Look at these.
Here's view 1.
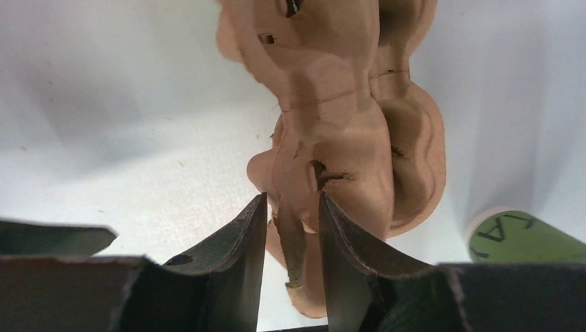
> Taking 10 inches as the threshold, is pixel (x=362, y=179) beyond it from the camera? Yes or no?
No
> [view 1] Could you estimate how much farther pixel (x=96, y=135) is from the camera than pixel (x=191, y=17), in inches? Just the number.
1.4
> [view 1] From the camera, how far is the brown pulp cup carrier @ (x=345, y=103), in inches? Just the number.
5.6
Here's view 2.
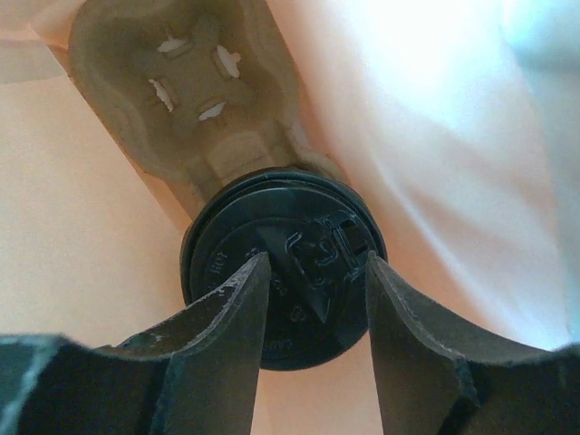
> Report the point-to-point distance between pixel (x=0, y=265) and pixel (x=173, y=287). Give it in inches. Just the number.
4.2
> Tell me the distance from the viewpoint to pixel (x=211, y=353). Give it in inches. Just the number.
2.8
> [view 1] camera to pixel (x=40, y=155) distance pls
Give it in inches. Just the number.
10.8
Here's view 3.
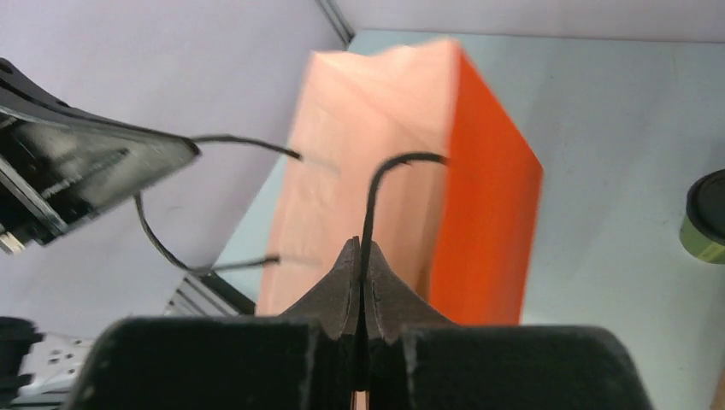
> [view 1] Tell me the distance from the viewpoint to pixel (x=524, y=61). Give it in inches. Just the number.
9.1
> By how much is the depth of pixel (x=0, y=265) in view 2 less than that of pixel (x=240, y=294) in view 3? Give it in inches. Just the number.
20.0
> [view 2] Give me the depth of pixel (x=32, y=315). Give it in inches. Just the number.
11.0
